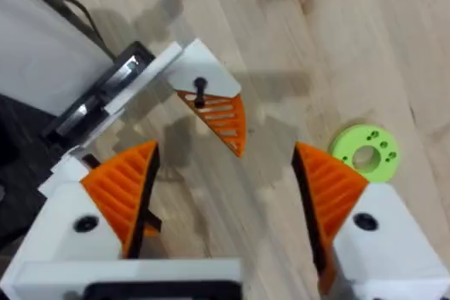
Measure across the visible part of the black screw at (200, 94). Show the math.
Actual size ≈ 2.3 cm
Opposite edges: (200, 77), (200, 107)
Apparent size = 107 - 77 = 30 px
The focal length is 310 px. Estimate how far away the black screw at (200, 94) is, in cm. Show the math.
Distance = focal length * actual size / apparent size = 310 * 2.3 / 30 = 23.8 cm
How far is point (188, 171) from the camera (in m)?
0.43
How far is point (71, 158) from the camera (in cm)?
24.3
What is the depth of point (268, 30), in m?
0.40
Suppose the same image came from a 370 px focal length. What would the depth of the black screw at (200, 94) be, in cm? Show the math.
Distance = focal length * actual size / apparent size = 370 * 2.3 / 30 = 28.4 cm
